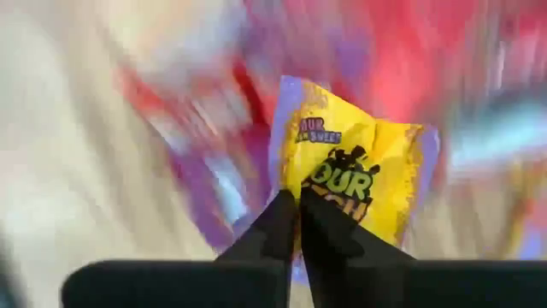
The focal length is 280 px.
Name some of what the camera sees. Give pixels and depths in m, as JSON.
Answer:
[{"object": "small yellow candy packet", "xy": [359, 174], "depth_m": 0.111}]

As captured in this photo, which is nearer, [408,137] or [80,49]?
[408,137]

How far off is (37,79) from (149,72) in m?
0.09

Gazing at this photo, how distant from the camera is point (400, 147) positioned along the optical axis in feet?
0.38

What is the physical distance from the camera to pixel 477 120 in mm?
183

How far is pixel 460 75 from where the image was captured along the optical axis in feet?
0.59

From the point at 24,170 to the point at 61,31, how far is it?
11.6cm

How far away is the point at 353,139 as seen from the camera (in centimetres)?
11.4

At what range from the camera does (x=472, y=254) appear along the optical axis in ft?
0.67

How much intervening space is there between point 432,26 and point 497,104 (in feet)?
0.22

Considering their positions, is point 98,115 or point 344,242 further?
point 98,115

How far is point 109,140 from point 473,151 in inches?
10.69

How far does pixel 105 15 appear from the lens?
21.8cm

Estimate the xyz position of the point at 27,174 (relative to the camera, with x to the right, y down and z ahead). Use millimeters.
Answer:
(-198, 15, 221)

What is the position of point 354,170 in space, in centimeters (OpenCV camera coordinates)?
(3.3, 0.6, 11.2)

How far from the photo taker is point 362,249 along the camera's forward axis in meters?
0.06

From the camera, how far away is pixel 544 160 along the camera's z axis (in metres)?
0.19
